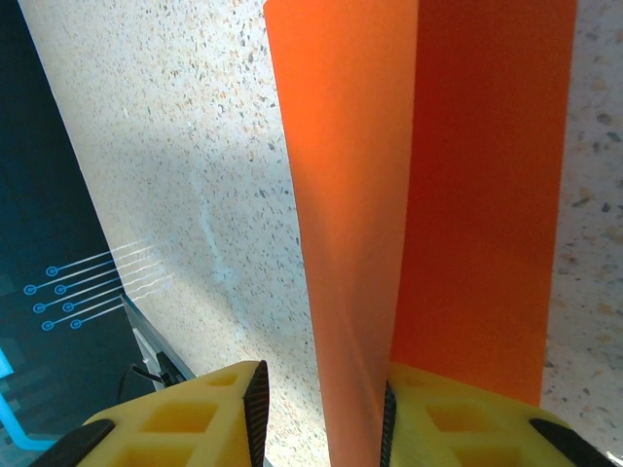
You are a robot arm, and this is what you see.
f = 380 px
**Need to align with the sheet located at [468, 194]: what's my horizontal and vertical correction? [centimeters] Round it.**
right: 4; up: 4

**How far forward, along the gripper's axis, is the sheet located at [468, 194] from the tips of the jaws? [centimeters] Round it. Just the number.**
2

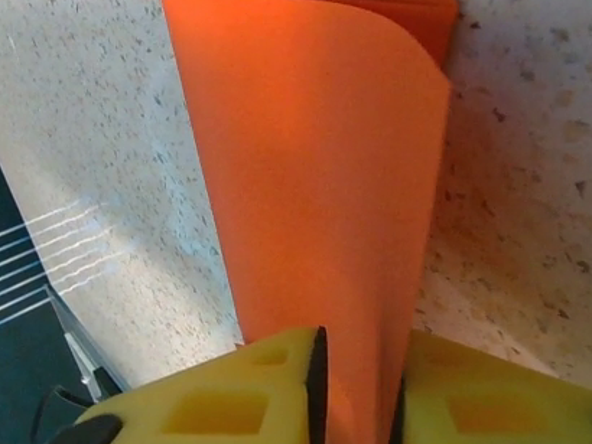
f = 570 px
**How far forward, along the gripper's axis, is the sheet located at [315, 140] from the tips of the jaws? [centimeters] Round it. Just the number.**
3

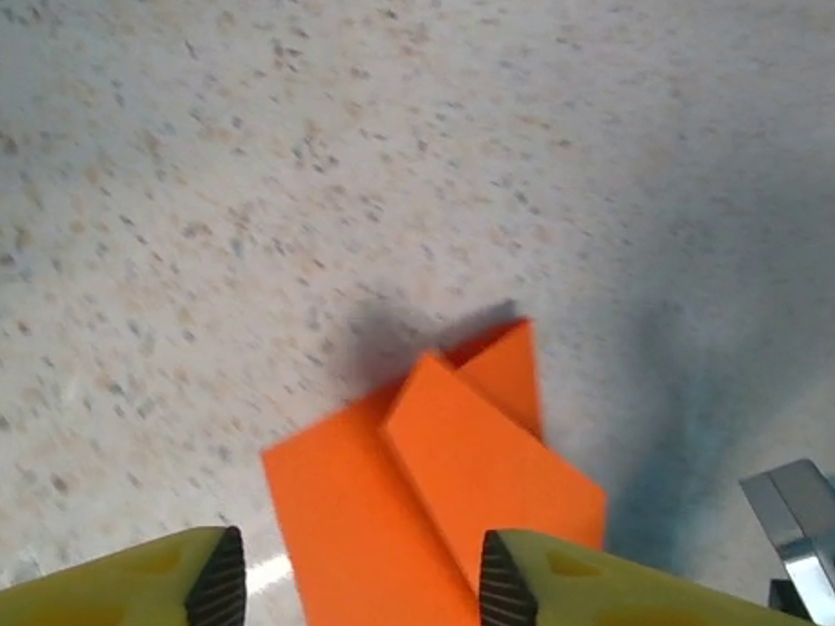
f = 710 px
**How far forward, along the gripper's axis, is the layers located at [471, 414] from the tips of the jaws? [centimeters] Round it. Just the number.**
9

